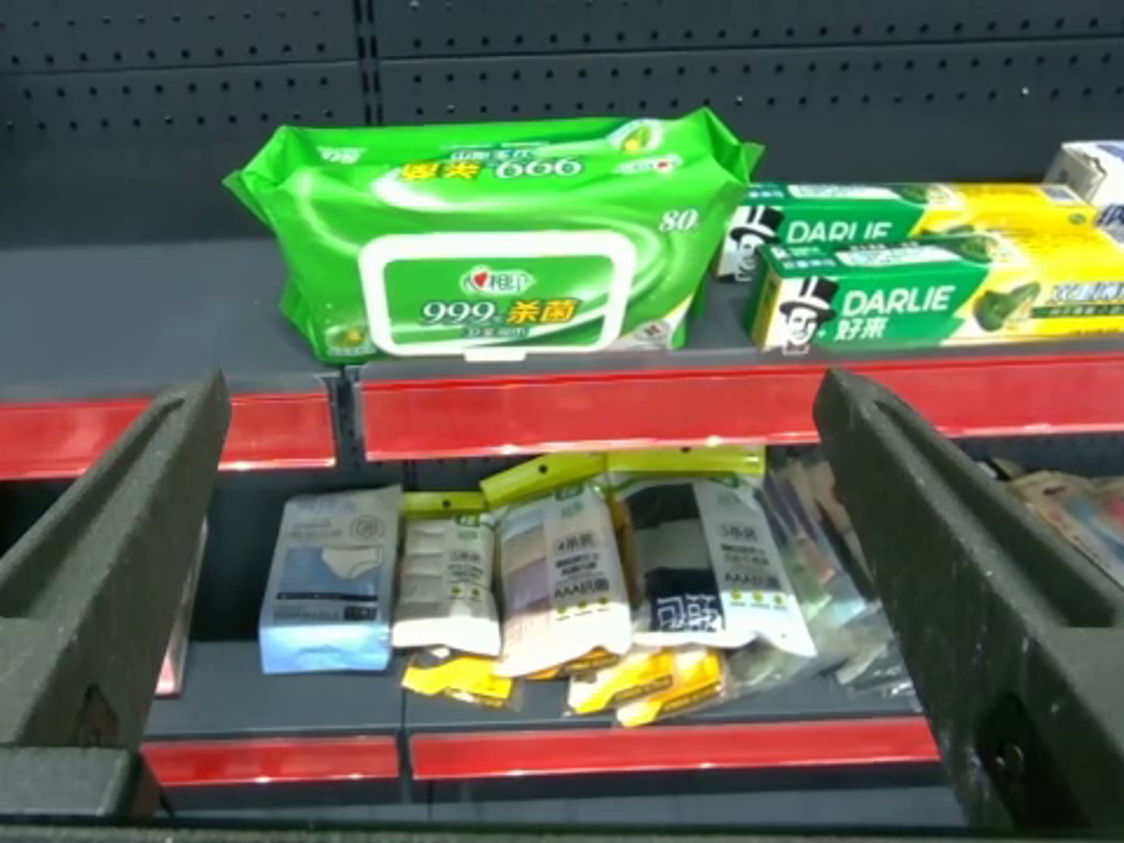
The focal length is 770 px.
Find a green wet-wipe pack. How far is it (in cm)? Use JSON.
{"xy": [497, 235], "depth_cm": 31.0}
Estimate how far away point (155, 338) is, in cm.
41.0
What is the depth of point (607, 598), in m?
0.683
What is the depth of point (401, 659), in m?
0.726
